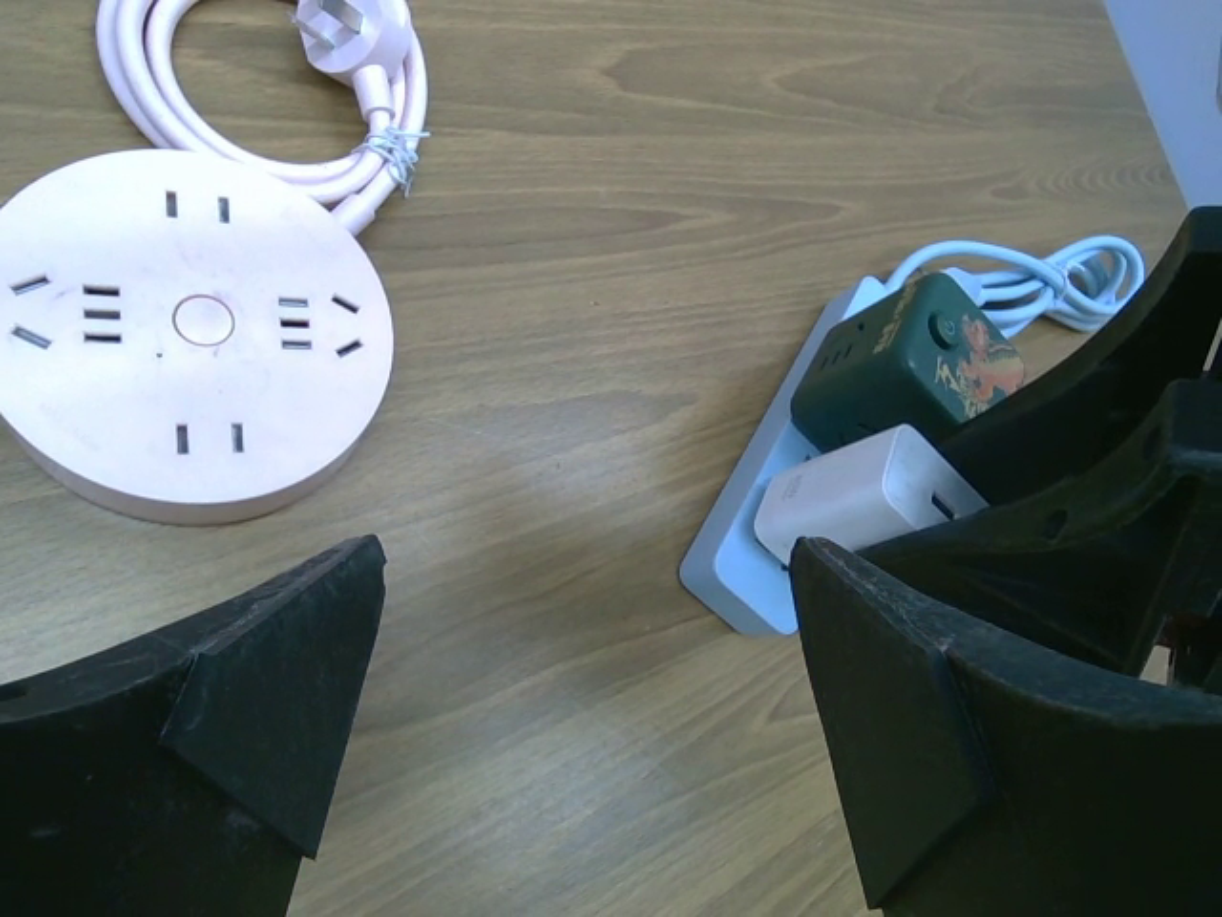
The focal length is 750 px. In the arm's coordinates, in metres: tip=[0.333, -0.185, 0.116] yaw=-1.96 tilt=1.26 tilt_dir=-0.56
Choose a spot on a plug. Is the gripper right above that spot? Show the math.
Plug: pixel (881, 488)
Going straight down, the gripper lands at: (443, 615)
Error right in the image ≈ 0.101 m
Error up in the image ≈ 0.032 m
Image right, in the arm's axes = (cos(yaw), sin(yaw)) = (cos(-1.96), sin(-1.96)) = (-0.379, -0.925)
Image up, in the arm's axes = (-sin(yaw), cos(yaw)) = (0.925, -0.379)
Move = error right * image right + error up * image up = 0.101 * (-0.379, -0.925) + 0.032 * (0.925, -0.379) = (-0.009, -0.106) m
Goal = tip + move = (0.333, -0.185) + (-0.009, -0.106) = (0.324, -0.291) m
Distance to move = sqrt((-0.009)^2 + (-0.106)^2) = 0.106 m
Lined up (within 0.02 m)? 0.106 >= 0.02, so no
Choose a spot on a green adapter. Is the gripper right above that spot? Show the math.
Green adapter: pixel (923, 362)
Going straight down, the gripper lands at: (443, 615)
Error right in the image ≈ 0.133 m
Error up in the image ≈ 0.082 m
Image right, in the arm's axes = (cos(yaw), sin(yaw)) = (cos(-1.96), sin(-1.96)) = (-0.379, -0.925)
Image up, in the arm's axes = (-sin(yaw), cos(yaw)) = (0.925, -0.379)
Move = error right * image right + error up * image up = 0.133 * (-0.379, -0.925) + 0.082 * (0.925, -0.379) = (0.025, -0.154) m
Goal = tip + move = (0.333, -0.185) + (0.025, -0.154) = (0.358, -0.339) m
Distance to move = sqrt(0.025^2 + (-0.154)^2) = 0.156 m
Lined up (within 0.02 m)? 0.156 >= 0.02, so no
